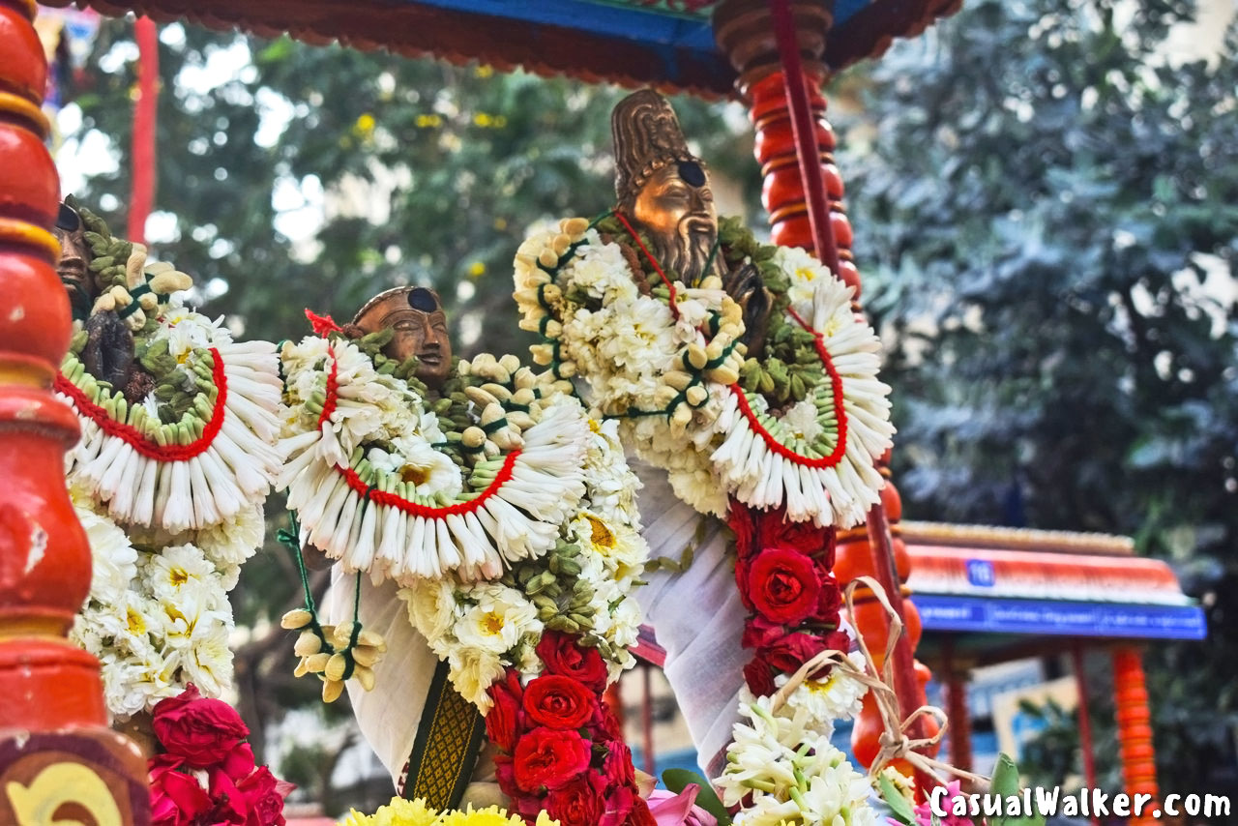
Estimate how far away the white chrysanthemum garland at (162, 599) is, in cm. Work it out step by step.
Endpoints: (113, 522), (113, 721)
Real size ≈ 28.2 cm
Size in the image = 721 - 522 = 199 px
Focal length ≈ 1340 px
Depth = focal length · real size / size in the image = 1340 · 28.2 / 199 = 189.9 cm
